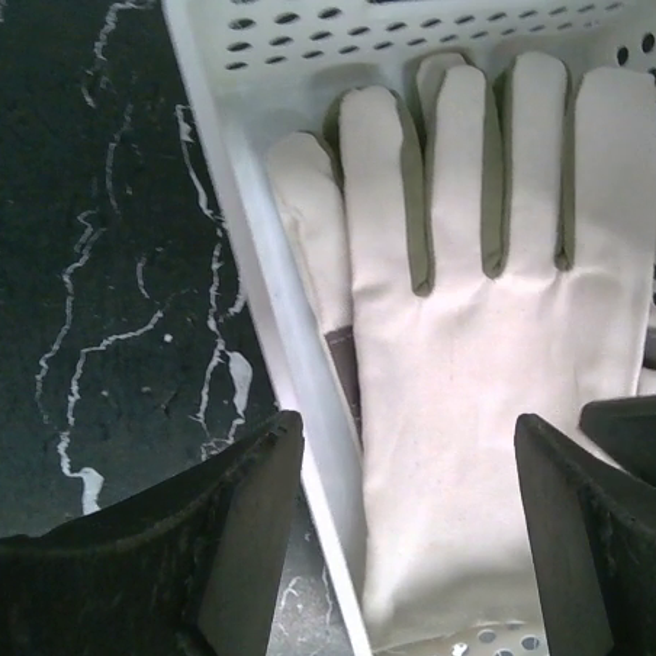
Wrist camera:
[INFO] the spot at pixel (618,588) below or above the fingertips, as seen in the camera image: below
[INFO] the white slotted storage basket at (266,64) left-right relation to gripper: left
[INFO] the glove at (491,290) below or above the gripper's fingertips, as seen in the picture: above
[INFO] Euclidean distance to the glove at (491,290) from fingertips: 4.8 inches
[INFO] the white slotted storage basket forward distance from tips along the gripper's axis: 5.4 inches
